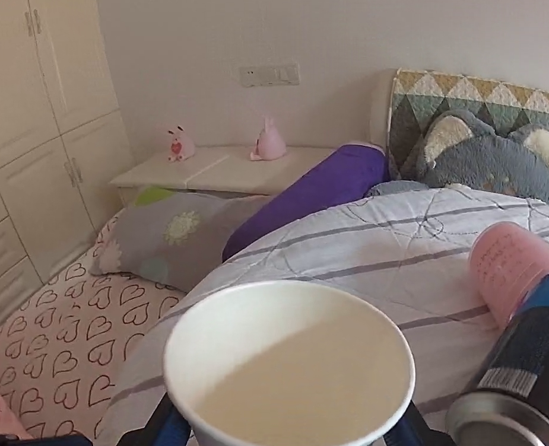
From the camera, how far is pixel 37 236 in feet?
5.04

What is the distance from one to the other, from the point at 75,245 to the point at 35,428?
1.25m

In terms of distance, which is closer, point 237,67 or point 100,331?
point 100,331

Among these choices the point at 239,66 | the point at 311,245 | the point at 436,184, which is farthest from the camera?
the point at 239,66

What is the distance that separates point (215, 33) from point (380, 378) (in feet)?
5.11

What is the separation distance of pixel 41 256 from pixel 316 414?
1.87m

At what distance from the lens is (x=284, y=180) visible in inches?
45.27

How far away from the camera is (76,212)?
1.72m

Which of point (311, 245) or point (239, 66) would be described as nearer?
point (311, 245)

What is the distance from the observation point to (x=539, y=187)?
27.39 inches

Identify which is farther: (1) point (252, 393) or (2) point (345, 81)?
(2) point (345, 81)

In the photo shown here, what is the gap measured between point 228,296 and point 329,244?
0.652 feet

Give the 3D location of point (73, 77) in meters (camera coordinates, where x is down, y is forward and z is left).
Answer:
(-0.801, 1.579, 1.004)

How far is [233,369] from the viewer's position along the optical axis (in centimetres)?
12.3

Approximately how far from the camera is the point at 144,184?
140.3cm

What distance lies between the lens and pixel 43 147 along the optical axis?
4.948ft

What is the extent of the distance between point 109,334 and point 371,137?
932 millimetres

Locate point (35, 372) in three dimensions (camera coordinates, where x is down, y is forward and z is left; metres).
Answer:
(0.376, 0.809, 0.684)

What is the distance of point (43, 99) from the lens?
1.46 m

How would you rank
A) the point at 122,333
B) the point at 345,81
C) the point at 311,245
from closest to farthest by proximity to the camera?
the point at 311,245 < the point at 122,333 < the point at 345,81

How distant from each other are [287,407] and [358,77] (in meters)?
1.25

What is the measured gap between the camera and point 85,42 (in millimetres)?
1578

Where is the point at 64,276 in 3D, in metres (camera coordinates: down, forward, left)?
(0.165, 1.241, 0.810)
